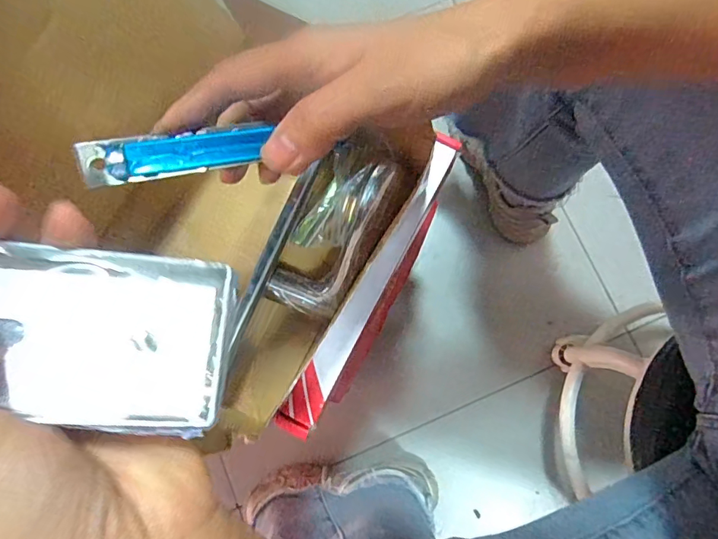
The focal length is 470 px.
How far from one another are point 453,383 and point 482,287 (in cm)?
14.8

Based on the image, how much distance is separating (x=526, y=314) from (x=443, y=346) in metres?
0.131

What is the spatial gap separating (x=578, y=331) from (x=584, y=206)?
0.178 m

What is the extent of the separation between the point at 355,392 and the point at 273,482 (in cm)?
15.7

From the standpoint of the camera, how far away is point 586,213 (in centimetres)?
66.1

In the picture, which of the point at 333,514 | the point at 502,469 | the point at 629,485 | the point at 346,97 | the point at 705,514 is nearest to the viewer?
the point at 346,97

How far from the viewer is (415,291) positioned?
692 millimetres

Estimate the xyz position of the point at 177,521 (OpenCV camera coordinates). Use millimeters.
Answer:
(-47, 65, 121)

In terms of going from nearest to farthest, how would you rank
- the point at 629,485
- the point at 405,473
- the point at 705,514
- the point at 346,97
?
the point at 346,97
the point at 705,514
the point at 629,485
the point at 405,473

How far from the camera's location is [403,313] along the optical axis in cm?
69.1

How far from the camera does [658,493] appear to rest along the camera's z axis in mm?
333

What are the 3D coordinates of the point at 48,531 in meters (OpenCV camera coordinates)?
(-0.064, 0.054, 0.097)

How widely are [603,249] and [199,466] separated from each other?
0.666 meters

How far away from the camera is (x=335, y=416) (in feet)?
2.120

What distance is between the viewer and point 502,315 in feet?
2.250

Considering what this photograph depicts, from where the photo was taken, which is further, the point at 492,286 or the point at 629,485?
the point at 492,286

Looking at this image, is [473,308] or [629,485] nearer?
[629,485]

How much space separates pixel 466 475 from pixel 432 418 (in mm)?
87

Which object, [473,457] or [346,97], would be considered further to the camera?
[473,457]

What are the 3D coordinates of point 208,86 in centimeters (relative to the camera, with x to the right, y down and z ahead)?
(-6.2, -7.6, 19.3)

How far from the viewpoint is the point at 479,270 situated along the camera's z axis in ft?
2.271

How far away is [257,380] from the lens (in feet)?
1.080

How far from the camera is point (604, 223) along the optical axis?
659 millimetres
